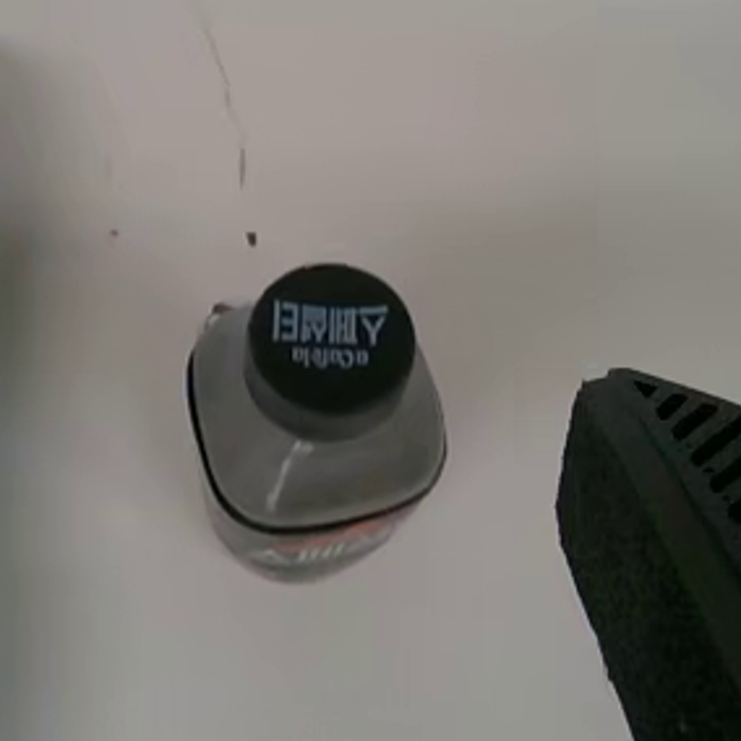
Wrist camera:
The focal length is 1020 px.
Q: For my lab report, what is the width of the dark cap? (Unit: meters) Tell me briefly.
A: Somewhere near 0.037 m.
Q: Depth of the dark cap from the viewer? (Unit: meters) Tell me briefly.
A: Maybe 0.232 m.
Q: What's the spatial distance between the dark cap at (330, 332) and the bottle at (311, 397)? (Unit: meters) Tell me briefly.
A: Roughly 0.016 m.
